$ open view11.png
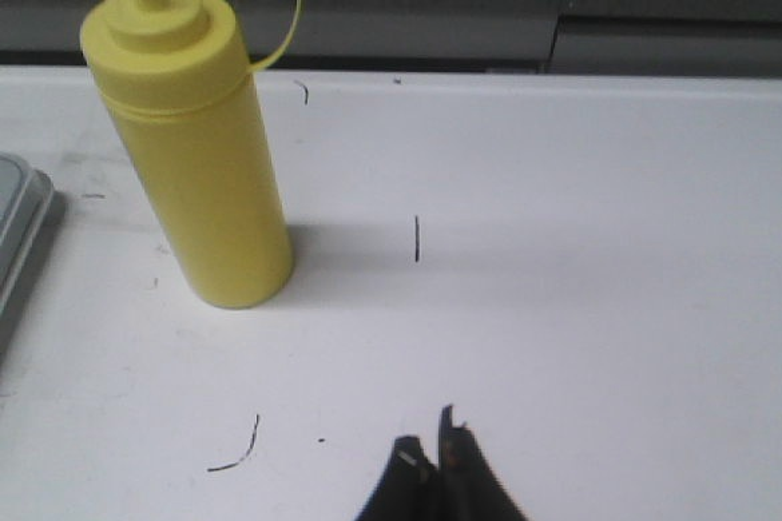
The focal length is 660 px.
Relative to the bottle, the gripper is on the right.
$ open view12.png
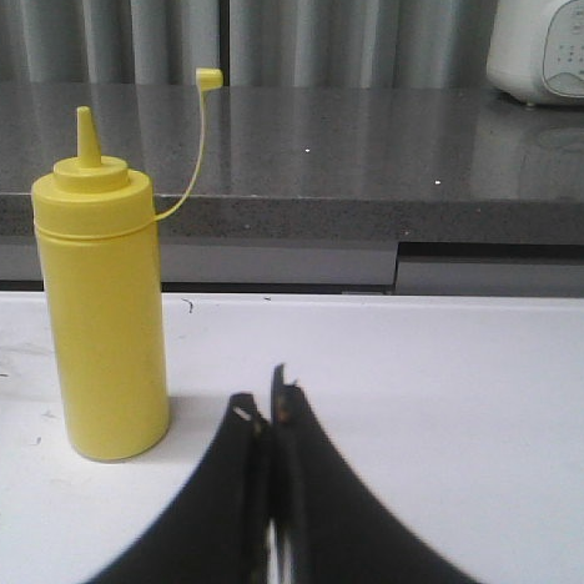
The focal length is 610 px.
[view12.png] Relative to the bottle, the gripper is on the right.
